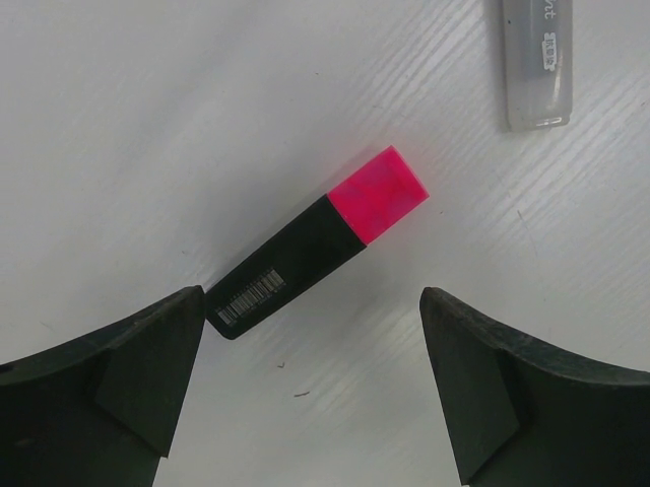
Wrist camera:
If I wanted my jaws lined up with the pink cap, how far would I slide sideways? Measure in centimetres. The horizontal offset in the image from the tool tip to the pink cap is 2.5 centimeters to the right.
The black highlighter, relative to the gripper: left side or right side? The lateral correction needed for the black highlighter is to the left.
What is the depth gap between the gripper fingertips and the pink cap, along the approach direction only? Measure in centimetres. The along-axis distance from the fingertips to the pink cap works out to 3.2 centimeters.
Determine the axial distance between the fingertips and the black highlighter. Measure in centimetres. The approach-axis offset between the TCP and the black highlighter is 1.4 centimeters.
